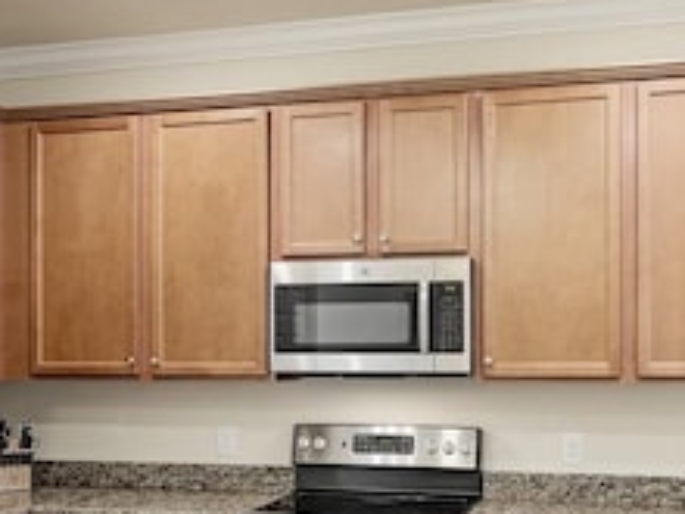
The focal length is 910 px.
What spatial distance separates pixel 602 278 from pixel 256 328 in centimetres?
128

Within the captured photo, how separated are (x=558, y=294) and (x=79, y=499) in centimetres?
197

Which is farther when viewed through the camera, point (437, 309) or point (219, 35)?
point (219, 35)

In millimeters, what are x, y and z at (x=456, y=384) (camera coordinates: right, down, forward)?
(452, 509, 3532)

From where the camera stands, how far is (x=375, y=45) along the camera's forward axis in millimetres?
3683

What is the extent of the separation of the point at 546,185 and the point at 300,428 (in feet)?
4.43

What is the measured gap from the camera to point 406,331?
3.25 m

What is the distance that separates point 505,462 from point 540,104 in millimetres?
1336

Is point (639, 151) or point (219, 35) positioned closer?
point (639, 151)

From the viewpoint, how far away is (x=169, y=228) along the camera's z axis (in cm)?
359

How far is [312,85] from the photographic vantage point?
370 centimetres

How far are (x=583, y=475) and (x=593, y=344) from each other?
22.3 inches

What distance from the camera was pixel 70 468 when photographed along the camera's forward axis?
12.8 feet

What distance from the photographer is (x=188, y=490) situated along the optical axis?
3.72m

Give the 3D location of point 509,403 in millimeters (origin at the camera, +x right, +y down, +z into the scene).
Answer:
(650, 574, 3465)

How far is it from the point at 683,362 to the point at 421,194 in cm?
109

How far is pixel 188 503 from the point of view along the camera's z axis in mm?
3393

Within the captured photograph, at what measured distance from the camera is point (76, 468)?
154 inches

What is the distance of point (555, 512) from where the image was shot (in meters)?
3.09

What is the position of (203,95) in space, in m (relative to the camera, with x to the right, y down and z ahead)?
(-0.54, -0.62, 3.79)
